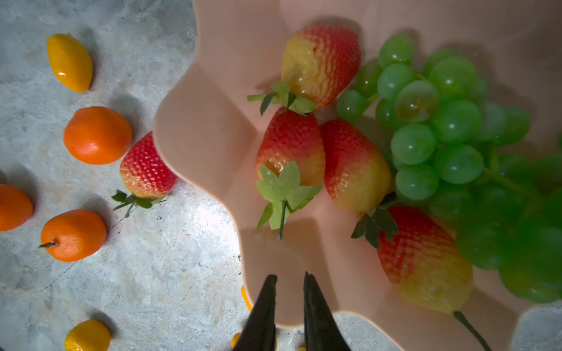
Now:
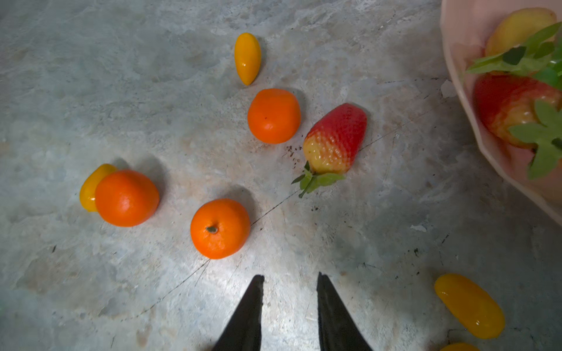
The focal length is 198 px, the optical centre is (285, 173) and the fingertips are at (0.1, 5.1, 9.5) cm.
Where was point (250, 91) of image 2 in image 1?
[91, 98]
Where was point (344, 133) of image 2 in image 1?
[149, 167]
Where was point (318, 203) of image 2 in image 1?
[161, 213]
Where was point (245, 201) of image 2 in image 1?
[102, 209]
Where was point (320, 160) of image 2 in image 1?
[134, 187]
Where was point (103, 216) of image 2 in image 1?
out of view
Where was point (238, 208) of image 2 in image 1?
[84, 222]
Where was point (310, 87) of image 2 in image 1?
[147, 95]
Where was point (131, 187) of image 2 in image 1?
out of view
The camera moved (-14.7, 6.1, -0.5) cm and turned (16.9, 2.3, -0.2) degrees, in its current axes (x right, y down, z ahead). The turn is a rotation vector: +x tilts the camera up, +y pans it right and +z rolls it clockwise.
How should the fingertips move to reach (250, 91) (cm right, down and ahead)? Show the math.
Same point in image 1: (91, 98)
Lens distortion: small
Corrected for the turn = (91, 98) rotated by (-16.9, -2.3, 0.2) degrees = (89, 157)
Parallax in x = 89 - 250 = -161 px
Pixels from centre = 89 - 285 = -196 px
Depth = (focal length · move right - pixels from centre · move ahead) / parallax = (198 · (-14.7) - (-196) · (-0.5)) / (-161) = (-2910.6 - 98) / (-161) = -3008.6 / (-161) = 18.7 cm
Right of the camera ≈ -3.3 cm
Down from the camera ≈ -7.3 cm
Offset = (right, down, depth) - fingertips = (-3.3, -7.3, 18.7) - (0.1, 5.1, 9.5) = (-3.4, -12.4, 9.2) cm
Is that point where the fingertips would close? no
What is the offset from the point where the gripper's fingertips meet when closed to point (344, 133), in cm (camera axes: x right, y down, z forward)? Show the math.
Same point in image 1: (149, 167)
Lens distortion: small
Corrected for the turn = (149, 167) rotated by (-16.9, -2.3, 0.2) degrees = (132, 227)
Parallax in x = 132 - 344 = -212 px
Pixels from centre = 132 - 285 = -153 px
Depth = (focal length · move right - pixels from centre · move ahead) / parallax = (198 · (-14.7) - (-153) · (-0.5)) / (-212) = (-2910.6 - 76.5) / (-212) = -2987.1 / (-212) = 14.1 cm
Right of the camera = (x - centre x) · depth / focal length = (344 - 285) · 14.1 / 198 = 4.2 cm
Down from the camera = (y - centre y) · depth / focal length = (133 - 173) · 14.1 / 198 = -2.8 cm
Offset = (right, down, depth) - fingertips = (4.2, -2.8, 14.1) - (0.1, 5.1, 9.5) = (4.1, -7.9, 4.6) cm
Is that point where the fingertips would close? no
